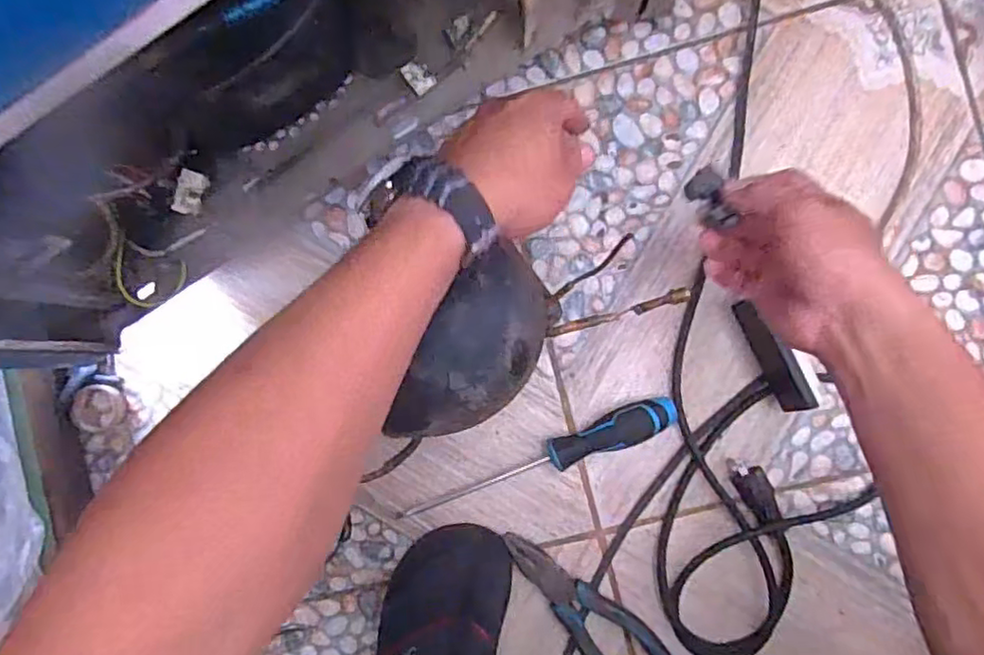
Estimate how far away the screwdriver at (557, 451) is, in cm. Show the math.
Edges: (413, 516), (671, 399)
True size across the line of sight ≈ 24.5 cm
Size in the image = √((671 - 413)² + (516 - 399)²) = 283 px
Focal length ≈ 630 px
Depth = focal length · true size / size in the image = 630 · 24.5 / 283 = 54.5 cm
